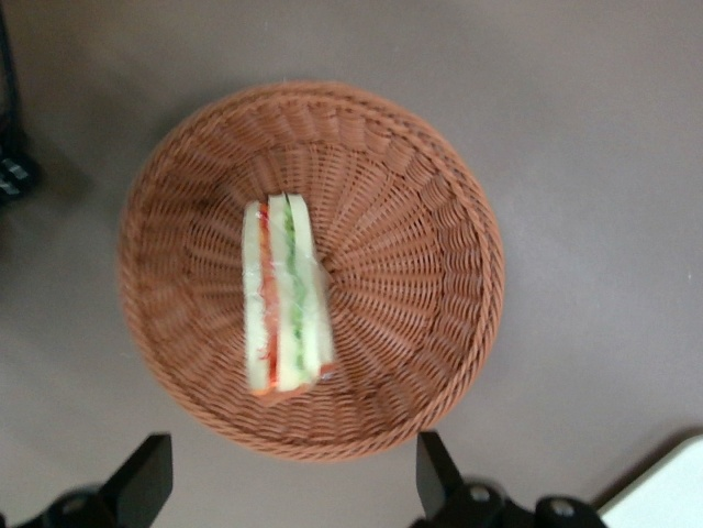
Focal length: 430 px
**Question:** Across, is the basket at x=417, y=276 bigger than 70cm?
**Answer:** no

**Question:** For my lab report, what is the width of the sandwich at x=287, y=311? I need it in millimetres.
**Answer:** Close to 56mm.

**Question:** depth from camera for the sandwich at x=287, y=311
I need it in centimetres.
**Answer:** The sandwich at x=287, y=311 sits about 28.3cm away.

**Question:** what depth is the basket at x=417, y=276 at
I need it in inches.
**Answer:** 14.1in.

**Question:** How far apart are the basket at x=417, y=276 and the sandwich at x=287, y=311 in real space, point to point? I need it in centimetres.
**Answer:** Best guess: 12.5cm.

